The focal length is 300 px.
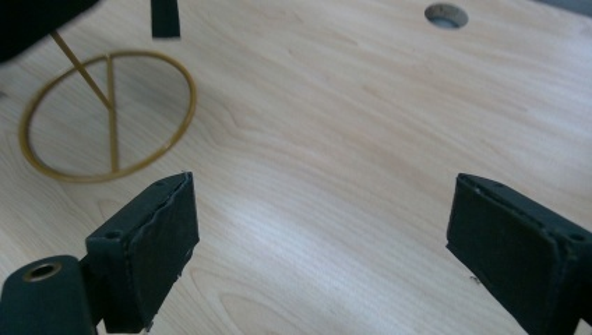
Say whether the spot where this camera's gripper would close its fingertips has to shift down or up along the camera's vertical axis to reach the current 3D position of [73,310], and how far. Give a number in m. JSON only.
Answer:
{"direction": "down", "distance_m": 0.017}

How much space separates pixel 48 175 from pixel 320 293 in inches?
9.38

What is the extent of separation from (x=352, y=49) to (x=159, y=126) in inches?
8.32

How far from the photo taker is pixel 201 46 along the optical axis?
0.329m

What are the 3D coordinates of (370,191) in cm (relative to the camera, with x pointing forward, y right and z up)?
(24.3, 6.0, -2.0)

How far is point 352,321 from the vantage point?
0.197 m

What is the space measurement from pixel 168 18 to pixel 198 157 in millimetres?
112

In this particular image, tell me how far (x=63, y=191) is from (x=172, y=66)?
0.510 ft

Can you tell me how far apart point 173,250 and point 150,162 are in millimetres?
199

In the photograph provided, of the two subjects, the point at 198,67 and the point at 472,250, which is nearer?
the point at 472,250

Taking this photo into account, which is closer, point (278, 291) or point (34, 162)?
point (278, 291)

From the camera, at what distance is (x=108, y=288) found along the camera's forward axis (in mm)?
62

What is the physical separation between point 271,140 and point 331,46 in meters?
0.136

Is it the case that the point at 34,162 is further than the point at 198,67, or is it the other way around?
the point at 198,67

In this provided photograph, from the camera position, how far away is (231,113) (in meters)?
0.282

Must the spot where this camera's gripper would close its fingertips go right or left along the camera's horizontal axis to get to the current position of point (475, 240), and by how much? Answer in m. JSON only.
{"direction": "right", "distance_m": 0.040}

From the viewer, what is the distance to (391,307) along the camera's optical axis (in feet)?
0.657

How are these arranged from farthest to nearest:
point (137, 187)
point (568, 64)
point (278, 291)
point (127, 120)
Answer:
point (568, 64) → point (127, 120) → point (137, 187) → point (278, 291)

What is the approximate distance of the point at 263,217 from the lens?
0.233 m

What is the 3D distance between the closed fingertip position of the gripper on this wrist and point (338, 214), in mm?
127

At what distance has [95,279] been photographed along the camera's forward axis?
61mm

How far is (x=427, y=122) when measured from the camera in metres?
0.276

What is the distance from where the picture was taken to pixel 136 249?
0.062 metres

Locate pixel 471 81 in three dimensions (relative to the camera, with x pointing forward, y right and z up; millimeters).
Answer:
(300, 175, 85)

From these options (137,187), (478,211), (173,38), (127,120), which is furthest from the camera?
(127,120)

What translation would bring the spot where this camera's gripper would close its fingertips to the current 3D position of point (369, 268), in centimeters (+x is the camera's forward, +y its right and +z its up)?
(10.1, 4.3, -6.5)

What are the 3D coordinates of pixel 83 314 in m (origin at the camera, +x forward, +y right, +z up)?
(0.049, -0.034, -0.024)
